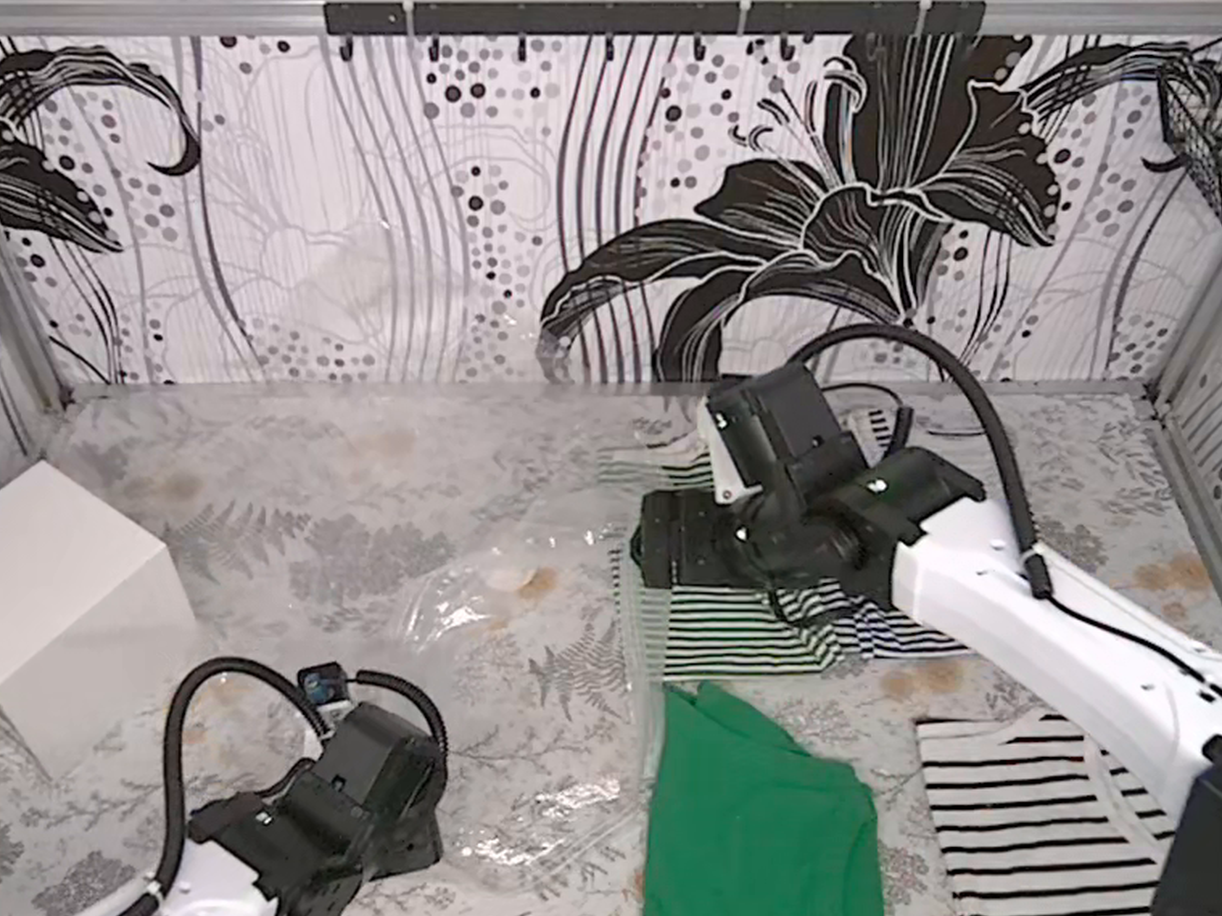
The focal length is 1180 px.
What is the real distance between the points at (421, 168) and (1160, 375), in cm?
80.3
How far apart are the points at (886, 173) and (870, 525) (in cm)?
58.4
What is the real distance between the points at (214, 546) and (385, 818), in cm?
49.7
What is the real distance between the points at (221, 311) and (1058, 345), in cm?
87.1
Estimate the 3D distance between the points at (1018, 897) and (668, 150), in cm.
68.8
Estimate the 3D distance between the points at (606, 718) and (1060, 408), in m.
0.603
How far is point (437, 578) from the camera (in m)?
0.976
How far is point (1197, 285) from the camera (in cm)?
117.8
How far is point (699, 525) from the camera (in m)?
0.785
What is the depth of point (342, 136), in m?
1.049
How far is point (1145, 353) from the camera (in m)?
1.245
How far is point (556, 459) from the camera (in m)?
1.177
